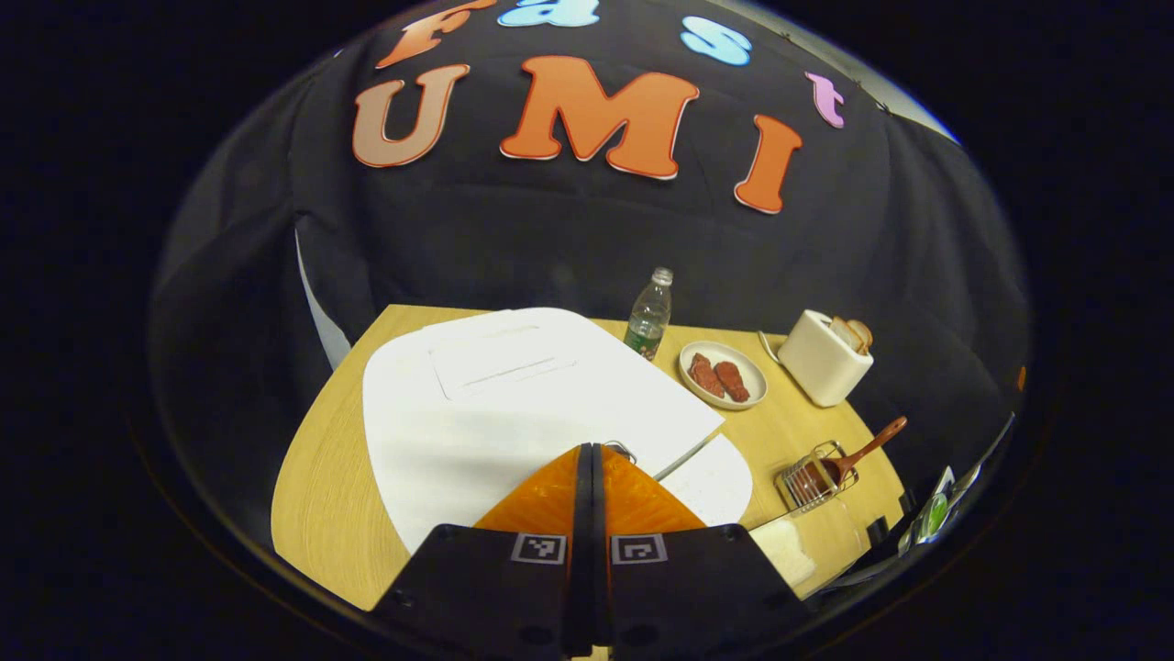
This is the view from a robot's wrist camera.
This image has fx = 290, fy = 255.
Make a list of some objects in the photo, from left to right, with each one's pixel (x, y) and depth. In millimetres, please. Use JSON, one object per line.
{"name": "clear plastic bottle", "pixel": [650, 315], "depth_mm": 413}
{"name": "white plate", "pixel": [755, 381], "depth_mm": 515}
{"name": "orange letter", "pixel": [760, 189], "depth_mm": 497}
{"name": "white box", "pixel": [827, 369], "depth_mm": 452}

